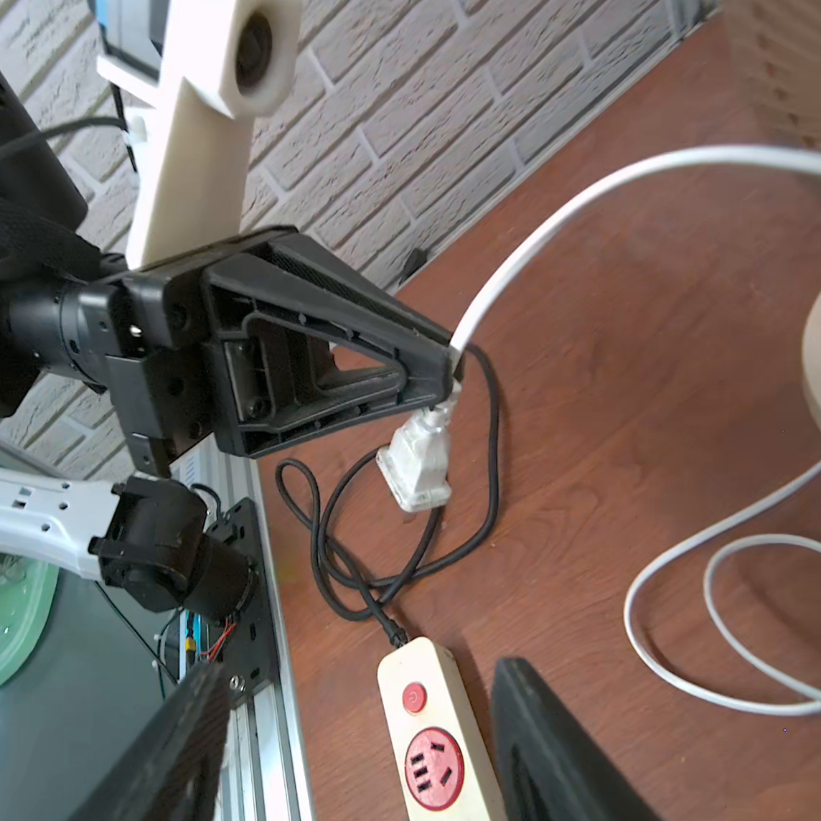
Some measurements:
Give the lateral move that would center the gripper on the power strip located at x=430, y=744.
[a] 0.038 meters to the right
[b] 0.038 meters to the left
Answer: a
Operator here: in the gripper camera, should I jog up or down to aim at the power strip located at x=430, y=744?
[a] up
[b] down
Answer: b
How big is the gap between the gripper tips and the plug located at x=416, y=463?
[a] 0.084 meters
[b] 0.055 meters
[c] 0.023 meters
[d] 0.036 meters
Answer: a
How far past the fingertips, in the pointing direction, is the power strip located at x=430, y=744?
[a] 0.109 meters
[b] 0.211 meters
[c] 0.409 meters
Answer: a
